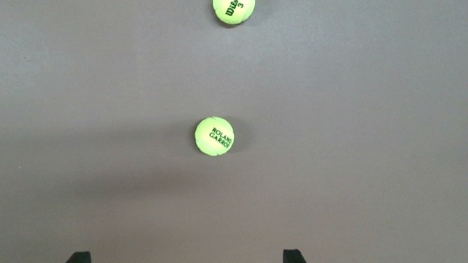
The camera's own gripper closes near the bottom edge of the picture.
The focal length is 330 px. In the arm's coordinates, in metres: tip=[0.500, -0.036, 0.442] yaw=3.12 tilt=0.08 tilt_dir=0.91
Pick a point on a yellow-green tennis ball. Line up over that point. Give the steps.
Yellow-green tennis ball: pixel (213, 134)
Going straight down, the gripper lands at: (211, 130)
Error right in the picture ≈ 0.003 m
Error up in the picture ≈ -0.007 m
Picture right, in the arm's axes = (cos(yaw), sin(yaw)) = (cos(3.12), sin(3.12)) = (-1.000, 0.022)
Picture up, in the arm's axes = (-sin(yaw), cos(yaw)) = (-0.022, -1.000)
Move = error right * picture right + error up * picture up = 0.003 * (-1.000, 0.022) + (-0.007) * (-0.022, -1.000) = (-0.003, 0.007) m
Target = tip + move = (0.500, -0.036) + (-0.003, 0.007) = (0.497, -0.029) m
Length of the move = sqrt((-0.003)^2 + 0.007^2) = 0.008 m
Already lined up (within 0.02 m)? 0.008 < 0.02, so yes
